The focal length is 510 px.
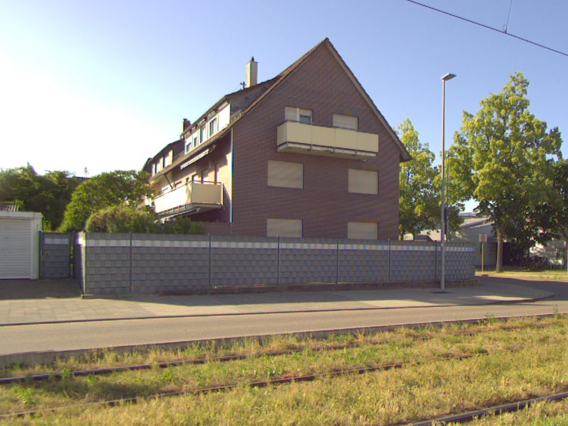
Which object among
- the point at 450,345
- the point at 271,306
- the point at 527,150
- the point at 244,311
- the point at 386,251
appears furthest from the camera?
the point at 527,150

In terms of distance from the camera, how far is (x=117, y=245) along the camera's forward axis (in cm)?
1588

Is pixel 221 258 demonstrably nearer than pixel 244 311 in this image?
No

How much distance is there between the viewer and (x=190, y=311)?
40.9 feet

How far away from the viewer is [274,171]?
25.6m

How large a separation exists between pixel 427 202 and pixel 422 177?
2350mm

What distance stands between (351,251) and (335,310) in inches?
276

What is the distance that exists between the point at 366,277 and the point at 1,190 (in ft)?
135

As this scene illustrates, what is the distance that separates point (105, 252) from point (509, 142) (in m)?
31.1

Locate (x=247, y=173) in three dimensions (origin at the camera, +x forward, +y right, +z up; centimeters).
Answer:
(2492, -171, 181)

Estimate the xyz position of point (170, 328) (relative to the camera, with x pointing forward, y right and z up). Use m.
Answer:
(10.01, -2.19, -2.17)

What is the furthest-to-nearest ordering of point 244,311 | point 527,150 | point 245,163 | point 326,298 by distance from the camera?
point 527,150 > point 245,163 > point 326,298 > point 244,311

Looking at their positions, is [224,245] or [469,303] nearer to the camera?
[469,303]

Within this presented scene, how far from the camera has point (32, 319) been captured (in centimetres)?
1097

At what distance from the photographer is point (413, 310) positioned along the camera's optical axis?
13284 mm

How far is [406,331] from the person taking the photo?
30.5 feet

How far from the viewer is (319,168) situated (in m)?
26.5

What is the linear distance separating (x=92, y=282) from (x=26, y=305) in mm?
2683

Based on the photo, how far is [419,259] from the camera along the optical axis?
70.0ft

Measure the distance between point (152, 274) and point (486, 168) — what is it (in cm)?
2662

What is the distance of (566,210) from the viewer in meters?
37.6

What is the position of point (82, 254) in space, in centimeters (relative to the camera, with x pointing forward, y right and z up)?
(1545, -592, -120)
